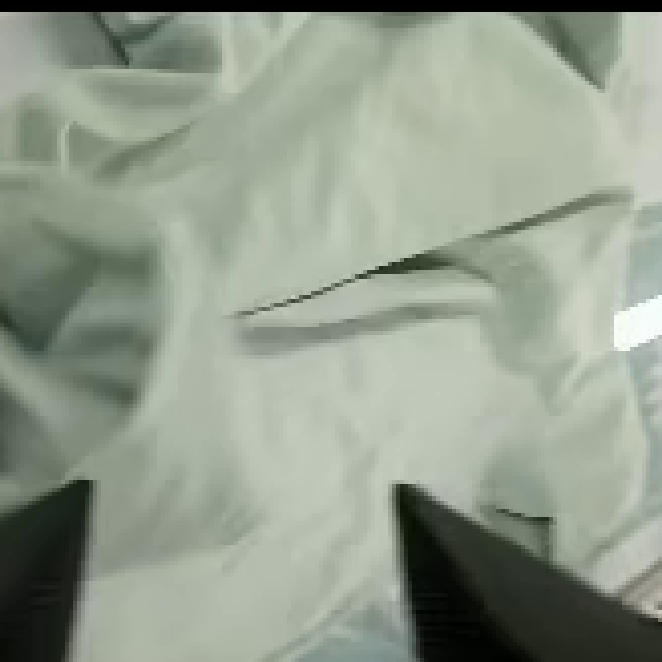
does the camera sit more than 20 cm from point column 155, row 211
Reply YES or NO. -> YES
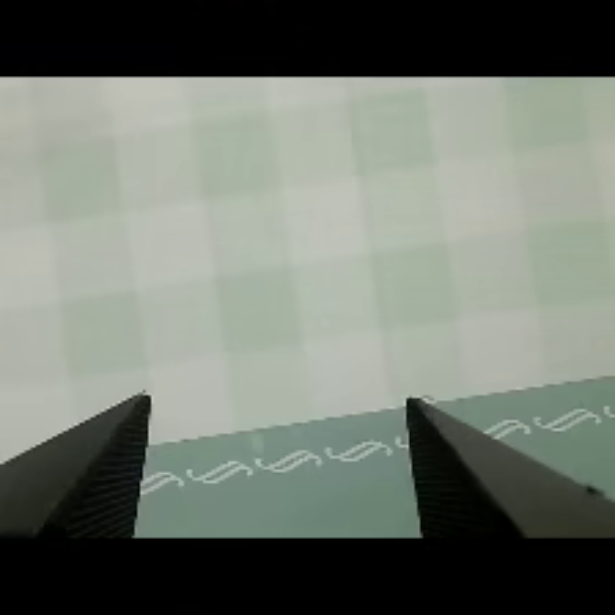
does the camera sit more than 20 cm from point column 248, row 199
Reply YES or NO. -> YES
